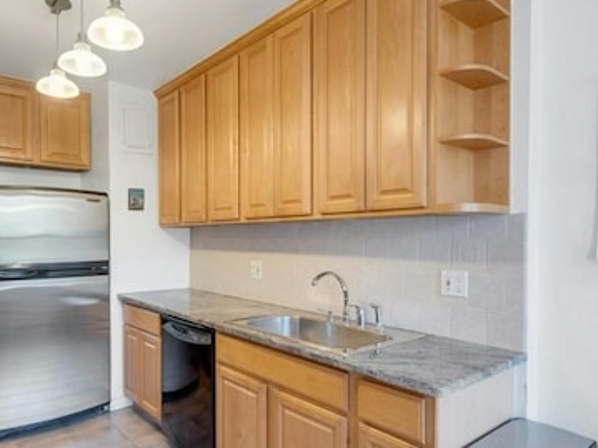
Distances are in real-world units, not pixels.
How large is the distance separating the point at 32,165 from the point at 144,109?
0.96m

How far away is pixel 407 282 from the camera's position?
87.4 inches

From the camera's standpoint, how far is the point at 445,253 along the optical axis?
209 cm

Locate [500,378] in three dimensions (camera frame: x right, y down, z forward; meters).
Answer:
(0.73, 0.58, 1.77)

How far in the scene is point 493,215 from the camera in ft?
6.40

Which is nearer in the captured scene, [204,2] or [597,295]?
[597,295]

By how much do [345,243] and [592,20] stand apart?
4.44ft

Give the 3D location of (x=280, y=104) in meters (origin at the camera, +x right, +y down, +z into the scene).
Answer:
(-0.12, -0.64, 2.45)

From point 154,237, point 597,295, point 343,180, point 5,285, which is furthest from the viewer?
point 154,237

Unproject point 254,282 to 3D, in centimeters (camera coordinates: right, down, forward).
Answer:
(-33, 40, 306)

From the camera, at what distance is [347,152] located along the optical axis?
6.98 feet

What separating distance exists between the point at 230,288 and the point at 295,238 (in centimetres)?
75

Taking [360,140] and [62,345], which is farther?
[62,345]

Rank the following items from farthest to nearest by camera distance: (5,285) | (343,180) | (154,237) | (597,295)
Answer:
(154,237), (5,285), (343,180), (597,295)

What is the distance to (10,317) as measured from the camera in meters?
2.60

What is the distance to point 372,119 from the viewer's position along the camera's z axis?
2.02m

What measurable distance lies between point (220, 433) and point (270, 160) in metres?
1.48

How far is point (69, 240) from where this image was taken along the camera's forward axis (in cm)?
285

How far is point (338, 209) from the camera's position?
7.07 ft

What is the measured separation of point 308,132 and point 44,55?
5.99 feet

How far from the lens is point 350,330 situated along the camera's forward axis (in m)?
2.29

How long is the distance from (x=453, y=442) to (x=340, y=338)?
86 centimetres

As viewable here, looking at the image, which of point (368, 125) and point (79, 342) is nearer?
point (368, 125)
